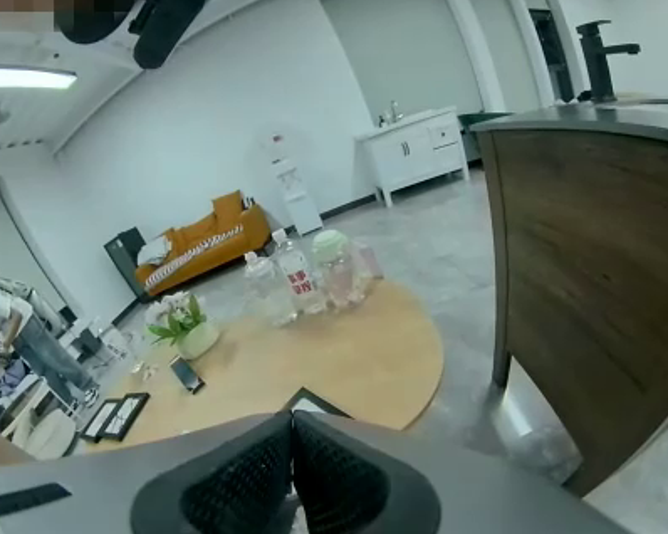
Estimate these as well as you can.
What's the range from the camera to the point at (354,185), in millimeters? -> 3062
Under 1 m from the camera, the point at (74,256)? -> No
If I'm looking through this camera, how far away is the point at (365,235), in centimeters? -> 224.2
